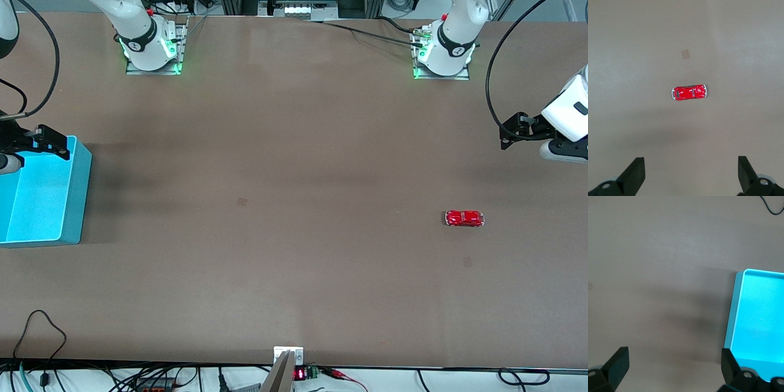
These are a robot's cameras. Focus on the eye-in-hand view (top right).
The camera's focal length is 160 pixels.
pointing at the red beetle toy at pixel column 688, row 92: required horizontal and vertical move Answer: Left: 35 millimeters, then up: 53 millimeters.
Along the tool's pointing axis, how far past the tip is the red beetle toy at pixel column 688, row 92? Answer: About 364 millimeters.
